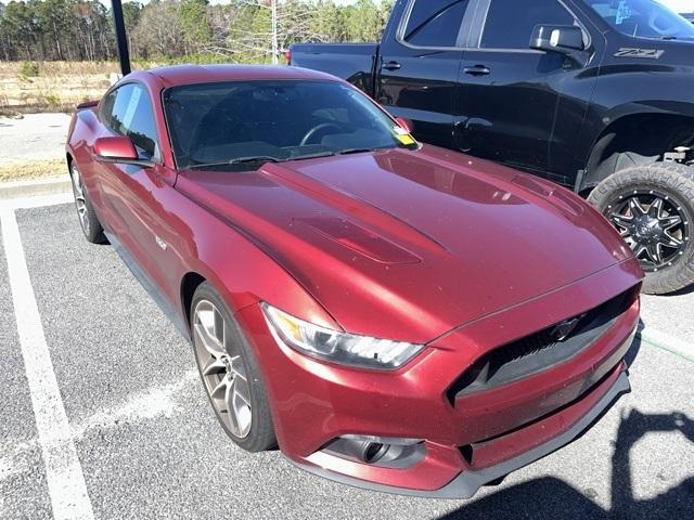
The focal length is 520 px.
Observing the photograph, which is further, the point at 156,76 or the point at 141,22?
the point at 141,22

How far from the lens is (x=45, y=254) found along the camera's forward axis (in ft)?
14.4

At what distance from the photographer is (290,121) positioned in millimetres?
3102

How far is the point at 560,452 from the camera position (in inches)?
89.1

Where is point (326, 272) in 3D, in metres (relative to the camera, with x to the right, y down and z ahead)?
(-0.07, 0.04, 1.82)

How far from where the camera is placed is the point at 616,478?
2.14 meters

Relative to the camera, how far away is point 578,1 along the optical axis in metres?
3.81

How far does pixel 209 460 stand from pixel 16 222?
13.5 ft

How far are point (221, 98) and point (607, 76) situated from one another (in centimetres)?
261

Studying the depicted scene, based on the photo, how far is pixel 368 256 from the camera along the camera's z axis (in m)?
1.90

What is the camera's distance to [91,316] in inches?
134

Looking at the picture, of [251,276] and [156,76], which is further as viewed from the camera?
[156,76]

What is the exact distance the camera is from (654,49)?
340cm

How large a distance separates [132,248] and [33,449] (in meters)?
1.31

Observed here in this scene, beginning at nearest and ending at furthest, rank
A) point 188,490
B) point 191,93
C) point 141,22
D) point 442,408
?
point 442,408 < point 188,490 < point 191,93 < point 141,22

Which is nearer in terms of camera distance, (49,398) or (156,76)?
(49,398)

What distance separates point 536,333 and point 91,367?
236cm

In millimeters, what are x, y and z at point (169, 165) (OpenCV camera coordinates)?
(-927, -496, 2709)

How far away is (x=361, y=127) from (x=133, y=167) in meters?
1.42

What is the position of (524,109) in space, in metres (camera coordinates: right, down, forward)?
(1.37, -1.16, 4.01)

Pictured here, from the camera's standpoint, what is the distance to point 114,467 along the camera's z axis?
7.14ft

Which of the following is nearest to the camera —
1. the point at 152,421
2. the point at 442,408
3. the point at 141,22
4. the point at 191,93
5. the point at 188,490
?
the point at 442,408

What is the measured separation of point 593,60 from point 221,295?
315 centimetres
